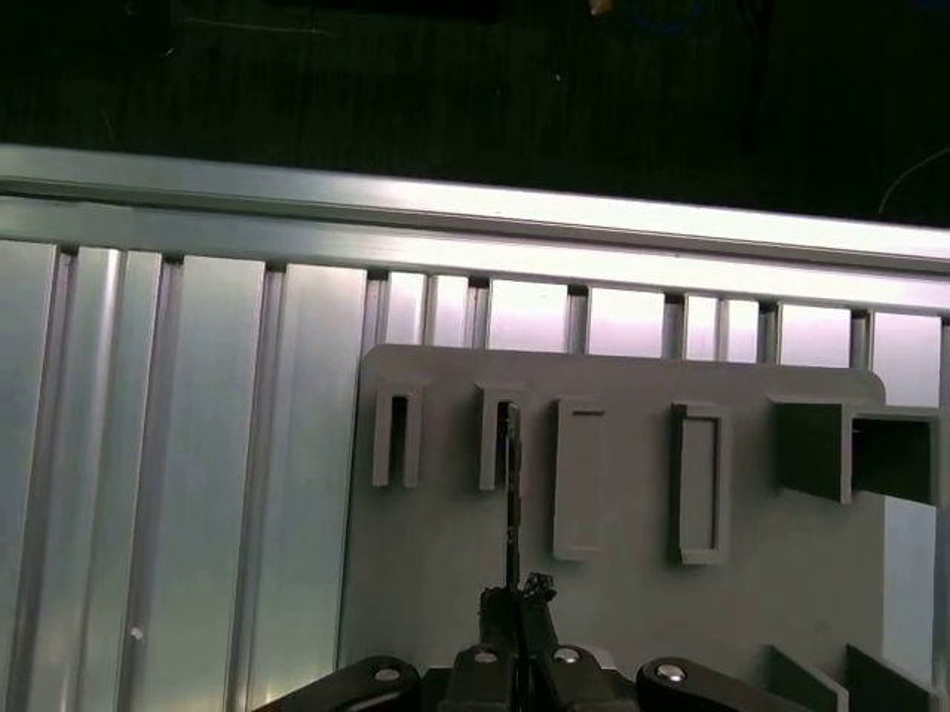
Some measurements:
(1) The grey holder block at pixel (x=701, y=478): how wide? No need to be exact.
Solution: 2cm wide.
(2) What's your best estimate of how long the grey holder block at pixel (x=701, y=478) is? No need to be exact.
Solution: It comes to about 6cm.
